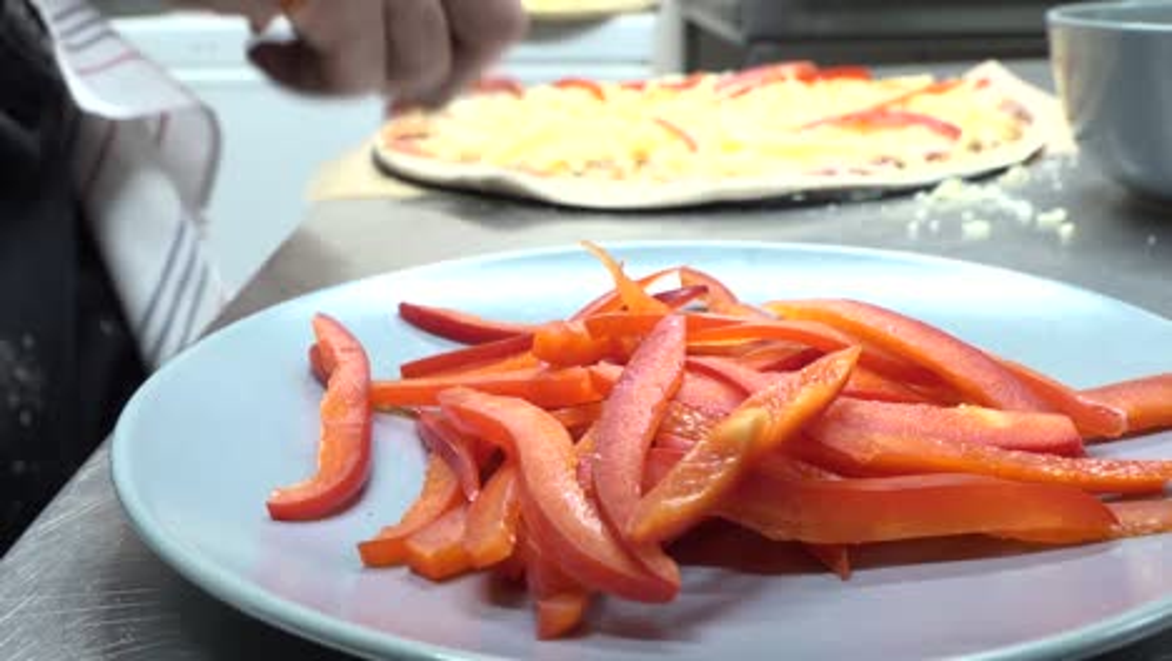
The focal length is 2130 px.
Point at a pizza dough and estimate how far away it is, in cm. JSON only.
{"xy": [714, 133], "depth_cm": 88.8}
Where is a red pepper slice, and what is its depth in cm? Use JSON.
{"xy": [917, 509], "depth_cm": 48.6}
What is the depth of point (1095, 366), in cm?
56.9
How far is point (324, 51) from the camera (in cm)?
73.5
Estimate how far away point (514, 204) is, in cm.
83.3
